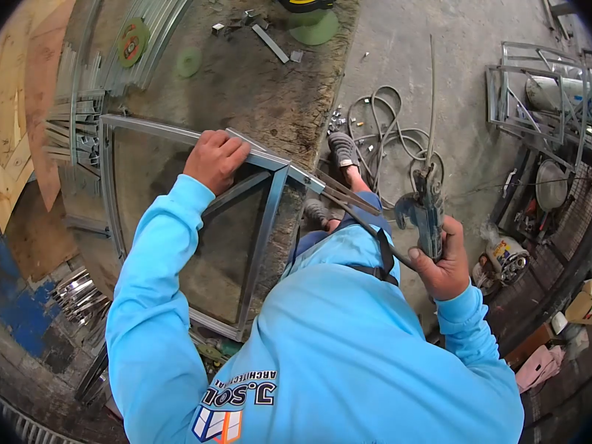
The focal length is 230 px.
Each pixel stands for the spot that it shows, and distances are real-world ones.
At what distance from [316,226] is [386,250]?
84.4 cm

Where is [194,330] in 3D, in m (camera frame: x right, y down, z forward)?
(-0.455, 0.492, 0.868)

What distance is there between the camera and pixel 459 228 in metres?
0.23

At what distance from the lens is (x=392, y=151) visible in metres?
1.06

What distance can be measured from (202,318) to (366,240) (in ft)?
2.02

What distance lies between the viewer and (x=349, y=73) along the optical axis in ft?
2.93

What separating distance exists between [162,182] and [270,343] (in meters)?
0.49

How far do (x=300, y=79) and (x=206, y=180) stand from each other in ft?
0.80

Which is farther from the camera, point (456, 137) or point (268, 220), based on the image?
point (456, 137)

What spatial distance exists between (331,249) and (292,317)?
24.4 cm

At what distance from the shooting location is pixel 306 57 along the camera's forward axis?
1.098ft

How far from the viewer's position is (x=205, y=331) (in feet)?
2.90

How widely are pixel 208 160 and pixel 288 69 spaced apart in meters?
0.22

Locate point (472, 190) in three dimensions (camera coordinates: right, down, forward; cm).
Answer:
(97.5, -17.3, 97.3)

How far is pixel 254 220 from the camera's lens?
52.4 centimetres

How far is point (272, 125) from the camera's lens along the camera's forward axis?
0.41 meters

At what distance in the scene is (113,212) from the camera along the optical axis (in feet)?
1.85

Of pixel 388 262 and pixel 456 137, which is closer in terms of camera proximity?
pixel 388 262

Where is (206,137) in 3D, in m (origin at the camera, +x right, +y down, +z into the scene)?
(-0.151, -0.142, 0.343)

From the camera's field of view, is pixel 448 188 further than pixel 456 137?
Yes

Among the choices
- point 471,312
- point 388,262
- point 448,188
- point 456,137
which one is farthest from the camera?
point 448,188

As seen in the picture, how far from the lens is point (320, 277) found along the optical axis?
35.3cm

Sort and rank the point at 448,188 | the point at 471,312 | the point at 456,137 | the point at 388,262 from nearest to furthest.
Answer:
the point at 471,312 → the point at 388,262 → the point at 456,137 → the point at 448,188
